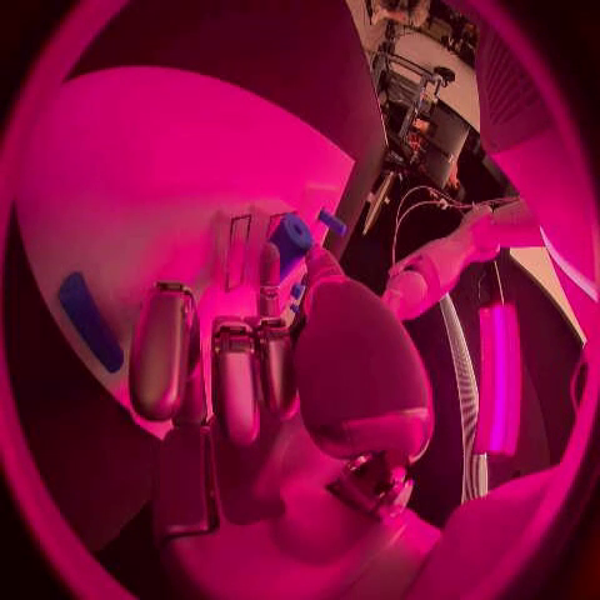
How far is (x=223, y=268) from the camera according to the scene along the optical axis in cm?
12.3

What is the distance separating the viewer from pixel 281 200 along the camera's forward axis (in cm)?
15.0

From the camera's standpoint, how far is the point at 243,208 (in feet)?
0.377

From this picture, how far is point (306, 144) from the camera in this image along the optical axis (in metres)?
0.134

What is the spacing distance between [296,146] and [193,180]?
3.81 inches

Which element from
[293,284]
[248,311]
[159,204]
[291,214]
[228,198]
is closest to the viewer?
[159,204]

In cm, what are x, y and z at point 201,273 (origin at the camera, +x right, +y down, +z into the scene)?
(-7.0, -1.6, 11.4)

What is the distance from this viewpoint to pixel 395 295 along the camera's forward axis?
312 millimetres

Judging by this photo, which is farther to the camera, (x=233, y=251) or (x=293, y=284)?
(x=293, y=284)

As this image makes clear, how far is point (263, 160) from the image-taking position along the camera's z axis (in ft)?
0.352

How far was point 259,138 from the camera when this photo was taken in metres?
0.093

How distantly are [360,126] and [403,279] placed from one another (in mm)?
255

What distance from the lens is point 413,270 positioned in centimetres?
32.6

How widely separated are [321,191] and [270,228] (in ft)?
0.418

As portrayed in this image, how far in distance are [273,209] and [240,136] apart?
53 millimetres

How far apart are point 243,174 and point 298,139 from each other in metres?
0.062

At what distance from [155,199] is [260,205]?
7.9 centimetres

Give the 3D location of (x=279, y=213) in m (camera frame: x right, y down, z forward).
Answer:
(-0.013, -0.056, 0.128)

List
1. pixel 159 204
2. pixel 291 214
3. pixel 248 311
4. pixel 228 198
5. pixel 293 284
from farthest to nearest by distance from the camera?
pixel 293 284 > pixel 248 311 > pixel 291 214 > pixel 228 198 > pixel 159 204

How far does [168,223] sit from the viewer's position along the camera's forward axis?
0.074 meters

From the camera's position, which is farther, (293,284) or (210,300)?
(293,284)

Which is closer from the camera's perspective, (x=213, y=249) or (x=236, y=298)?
(x=213, y=249)

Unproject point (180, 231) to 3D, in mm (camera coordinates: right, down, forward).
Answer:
(-68, -33, 84)
